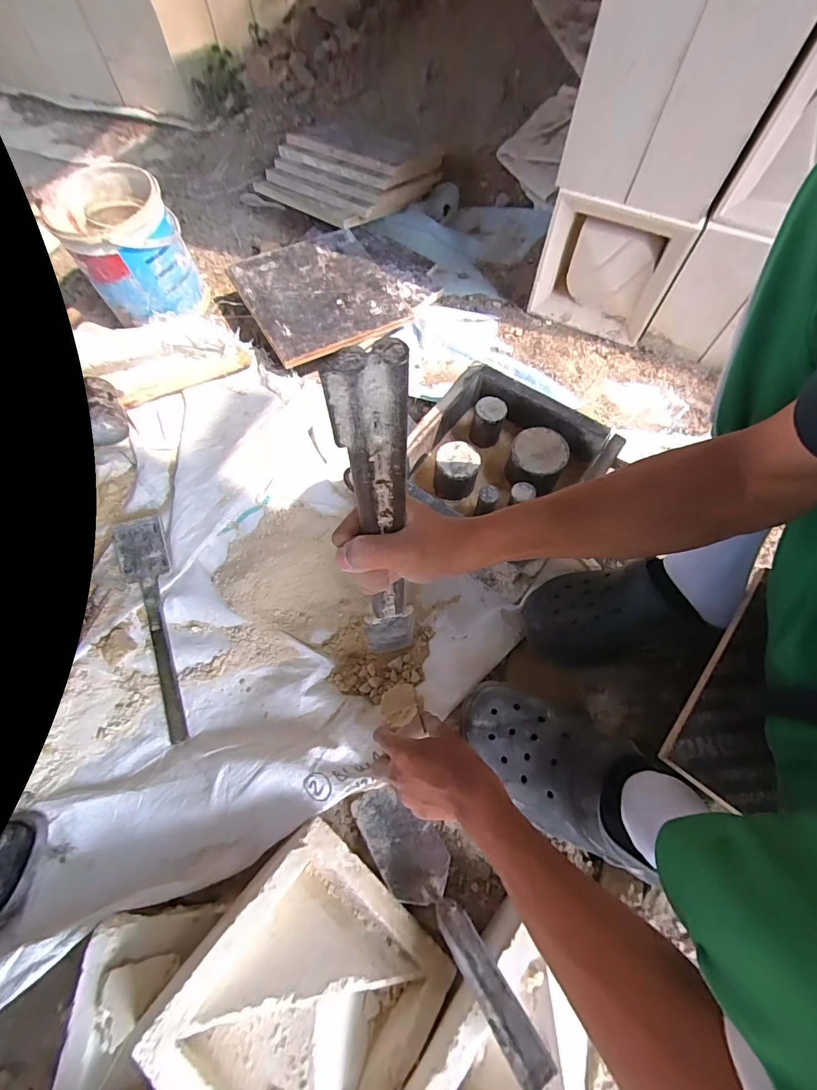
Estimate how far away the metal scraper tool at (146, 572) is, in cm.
59.4
